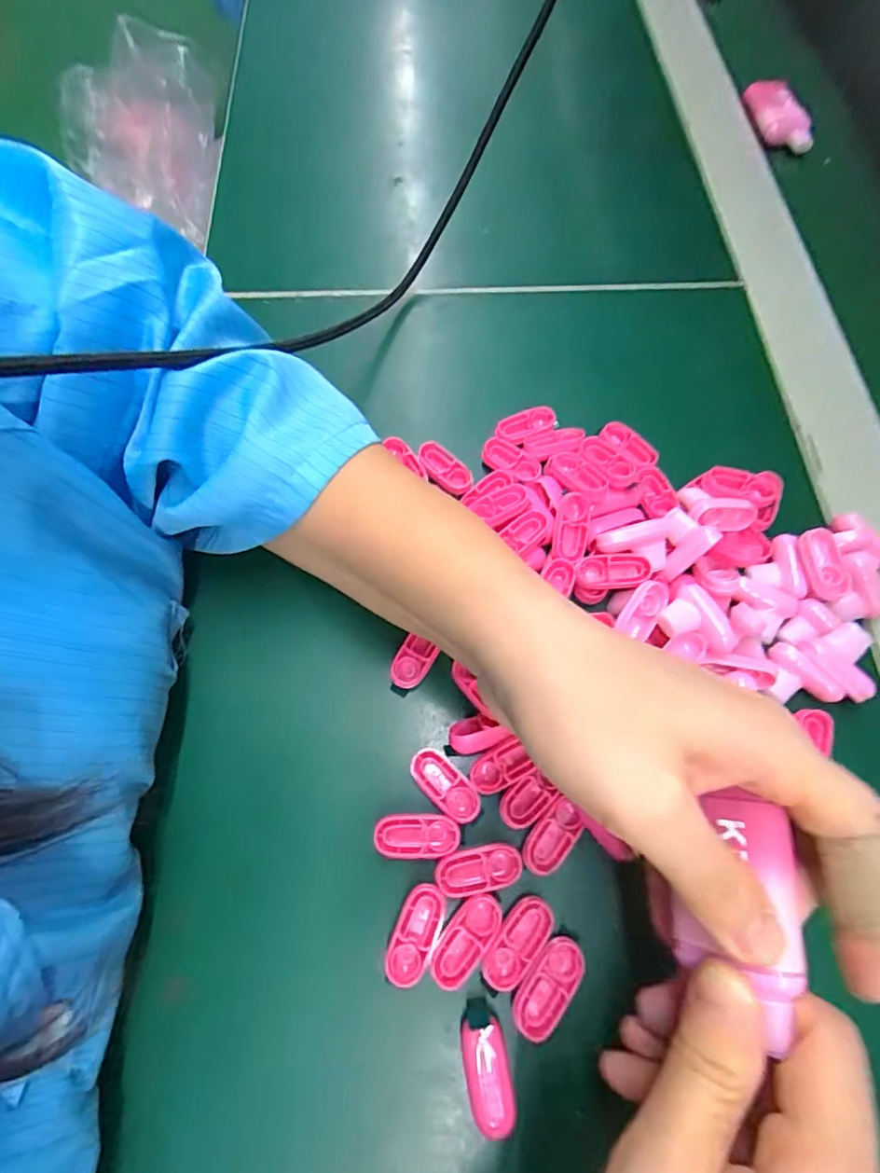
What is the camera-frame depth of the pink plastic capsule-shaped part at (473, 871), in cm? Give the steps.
Edge pixels: (434, 879), (522, 862)
Actual size parallel to the image plane ≈ 3.6 cm
Size in pixels = √((522 - 434)² + (879 - 862)²) = 90 px
Focal length ≈ 530 px
Depth = focal length × actual size / size in pixels = 530 × 3.6 / 90 = 21.2 cm
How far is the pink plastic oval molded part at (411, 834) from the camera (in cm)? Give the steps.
Edge pixels: (373, 836), (460, 836)
Actual size parallel to the image plane ≈ 3.5 cm
Size in pixels = 460 - 373 = 87 px
Depth = focal length × actual size / size in pixels = 530 × 3.5 / 87 = 21.3 cm
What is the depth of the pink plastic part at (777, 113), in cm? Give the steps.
Edge pixels: (758, 80), (799, 156)
Actual size parallel to the image plane ≈ 6.6 cm
Size in pixels = √((799 - 758)² + (156 - 80)²) = 86 px
Depth = focal length × actual size / size in pixels = 530 × 6.6 / 86 = 40.7 cm
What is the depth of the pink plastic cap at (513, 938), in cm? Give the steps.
Edge pixels: (545, 901), (488, 987)
Actual size parallel to the image plane ≈ 3.9 cm
Size in pixels = √((545 - 488)² + (987 - 901)²) = 103 px
Depth = focal length × actual size / size in pixels = 530 × 3.9 / 103 = 20.1 cm
